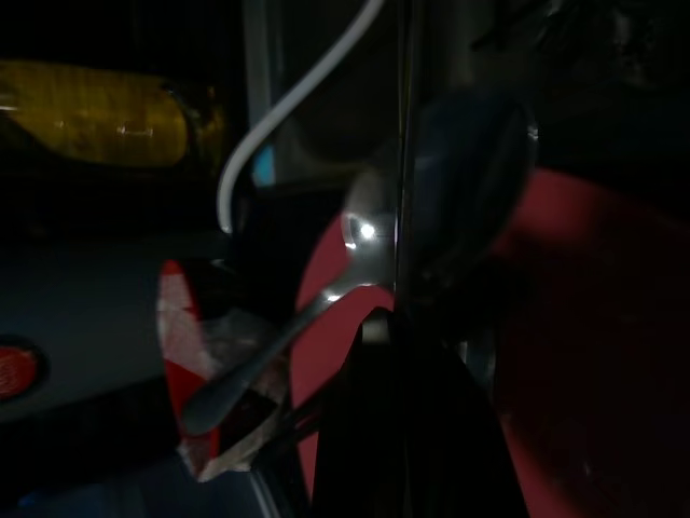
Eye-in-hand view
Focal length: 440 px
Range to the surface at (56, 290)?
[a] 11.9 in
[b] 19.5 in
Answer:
a
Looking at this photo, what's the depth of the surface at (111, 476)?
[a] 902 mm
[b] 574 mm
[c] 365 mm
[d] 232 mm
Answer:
c
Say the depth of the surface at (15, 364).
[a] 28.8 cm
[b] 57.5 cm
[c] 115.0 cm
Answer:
a
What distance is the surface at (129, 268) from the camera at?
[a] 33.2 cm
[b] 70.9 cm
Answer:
a
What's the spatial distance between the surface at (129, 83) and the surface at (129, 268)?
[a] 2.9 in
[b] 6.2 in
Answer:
b
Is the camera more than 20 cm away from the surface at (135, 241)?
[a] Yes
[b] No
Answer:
a
